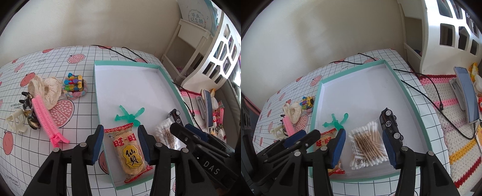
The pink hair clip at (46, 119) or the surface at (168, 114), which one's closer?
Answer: the pink hair clip at (46, 119)
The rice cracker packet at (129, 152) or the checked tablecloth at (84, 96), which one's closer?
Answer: the rice cracker packet
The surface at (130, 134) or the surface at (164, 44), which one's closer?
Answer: the surface at (130, 134)
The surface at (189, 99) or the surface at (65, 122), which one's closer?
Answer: the surface at (65, 122)
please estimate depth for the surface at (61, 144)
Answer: 0.135 metres
